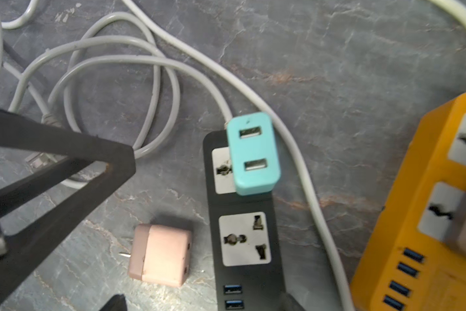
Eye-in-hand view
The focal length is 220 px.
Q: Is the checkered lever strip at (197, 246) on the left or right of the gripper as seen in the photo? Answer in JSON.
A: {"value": null}
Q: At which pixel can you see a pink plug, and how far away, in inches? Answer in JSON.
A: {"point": [160, 259], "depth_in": 7}
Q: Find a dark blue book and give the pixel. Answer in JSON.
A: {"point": null}
